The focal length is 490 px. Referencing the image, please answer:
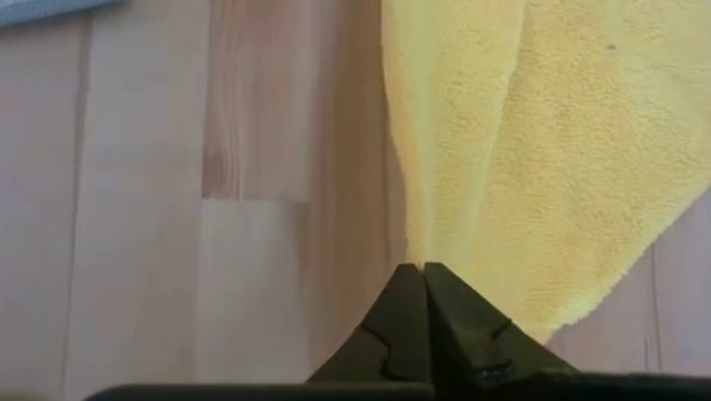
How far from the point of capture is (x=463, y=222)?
0.719ft

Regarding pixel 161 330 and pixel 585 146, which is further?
pixel 585 146

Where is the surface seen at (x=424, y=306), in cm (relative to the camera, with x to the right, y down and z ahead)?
(1.2, 1.8, 8.4)

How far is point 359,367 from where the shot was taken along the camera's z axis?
6.2cm

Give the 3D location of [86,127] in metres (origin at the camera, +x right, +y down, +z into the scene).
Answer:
(-0.103, -0.028, 0.187)

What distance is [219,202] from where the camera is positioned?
0.197 meters

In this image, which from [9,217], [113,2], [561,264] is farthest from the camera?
[561,264]

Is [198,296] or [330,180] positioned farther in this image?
[330,180]

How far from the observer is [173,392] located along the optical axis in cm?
3.5

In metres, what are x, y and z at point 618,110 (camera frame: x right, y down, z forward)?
(0.137, -0.047, 0.250)

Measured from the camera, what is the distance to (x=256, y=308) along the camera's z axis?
19.5cm

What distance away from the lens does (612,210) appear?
0.240 meters

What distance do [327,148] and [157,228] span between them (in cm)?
7.6

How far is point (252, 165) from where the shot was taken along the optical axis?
20.3cm

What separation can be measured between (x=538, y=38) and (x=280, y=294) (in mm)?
181

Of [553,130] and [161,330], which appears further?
[553,130]

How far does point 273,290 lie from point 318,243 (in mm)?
27

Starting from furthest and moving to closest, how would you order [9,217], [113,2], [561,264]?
[561,264], [113,2], [9,217]

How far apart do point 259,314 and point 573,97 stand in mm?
186

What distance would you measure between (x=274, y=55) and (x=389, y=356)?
0.175 meters

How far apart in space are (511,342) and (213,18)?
0.189 metres

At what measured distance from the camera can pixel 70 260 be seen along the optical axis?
0.588 ft

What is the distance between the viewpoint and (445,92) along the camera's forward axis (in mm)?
221
